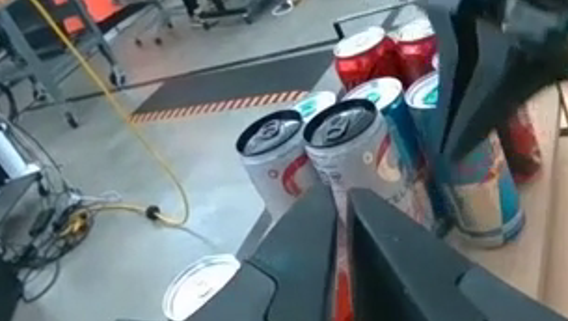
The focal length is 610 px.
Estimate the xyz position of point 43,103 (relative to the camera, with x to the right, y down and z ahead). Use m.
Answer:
(-1.969, -0.469, 4.916)

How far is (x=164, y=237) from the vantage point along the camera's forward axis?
252.2 cm

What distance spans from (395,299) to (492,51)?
22.4 cm

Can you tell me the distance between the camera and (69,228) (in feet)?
9.53

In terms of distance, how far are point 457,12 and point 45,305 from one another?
2.53 meters

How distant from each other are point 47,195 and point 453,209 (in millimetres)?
3224

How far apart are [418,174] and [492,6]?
0.21 metres

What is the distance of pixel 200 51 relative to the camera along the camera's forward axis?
4.34 metres

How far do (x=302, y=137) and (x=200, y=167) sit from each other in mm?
2506

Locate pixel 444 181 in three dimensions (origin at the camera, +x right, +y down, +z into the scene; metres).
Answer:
(0.119, 0.015, 0.452)

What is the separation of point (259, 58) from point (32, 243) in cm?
165.3

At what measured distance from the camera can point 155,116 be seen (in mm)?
3679

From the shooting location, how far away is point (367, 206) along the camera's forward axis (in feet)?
0.31

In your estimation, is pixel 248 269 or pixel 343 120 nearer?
pixel 248 269

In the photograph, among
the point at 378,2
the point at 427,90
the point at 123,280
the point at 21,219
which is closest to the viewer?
the point at 427,90

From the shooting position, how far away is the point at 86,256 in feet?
8.78

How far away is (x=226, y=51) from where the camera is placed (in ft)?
13.42

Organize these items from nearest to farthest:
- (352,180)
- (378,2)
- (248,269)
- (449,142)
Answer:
(248,269) < (449,142) < (352,180) < (378,2)

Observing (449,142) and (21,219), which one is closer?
(449,142)

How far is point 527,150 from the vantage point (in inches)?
19.27

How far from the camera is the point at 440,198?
0.49 m

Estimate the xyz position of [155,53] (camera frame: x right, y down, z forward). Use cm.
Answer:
(-103.7, -86.9, 482.4)

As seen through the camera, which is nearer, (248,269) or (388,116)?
(248,269)
